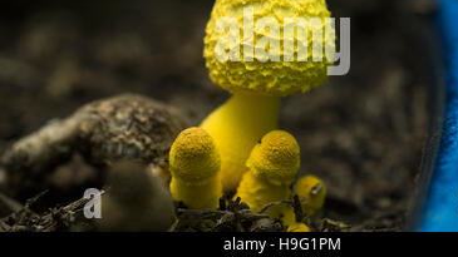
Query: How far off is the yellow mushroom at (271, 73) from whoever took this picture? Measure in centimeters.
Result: 15.0 cm.
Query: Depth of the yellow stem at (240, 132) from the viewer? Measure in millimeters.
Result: 164 mm.
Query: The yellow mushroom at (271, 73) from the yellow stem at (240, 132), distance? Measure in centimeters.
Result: 2.0 cm.
